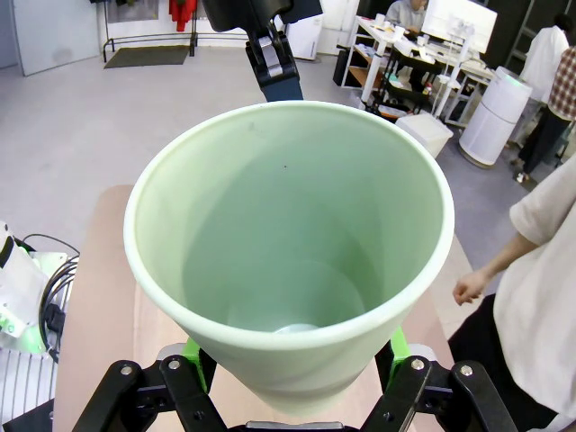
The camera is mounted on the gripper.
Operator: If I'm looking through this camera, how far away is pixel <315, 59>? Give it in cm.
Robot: 342.9
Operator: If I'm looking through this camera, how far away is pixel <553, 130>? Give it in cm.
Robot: 219.8
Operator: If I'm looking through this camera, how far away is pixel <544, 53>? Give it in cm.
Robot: 208.2
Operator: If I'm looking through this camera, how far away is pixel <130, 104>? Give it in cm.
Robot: 228.7
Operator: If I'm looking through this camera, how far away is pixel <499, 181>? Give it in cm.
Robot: 243.8
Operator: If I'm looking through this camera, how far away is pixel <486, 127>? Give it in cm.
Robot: 229.6
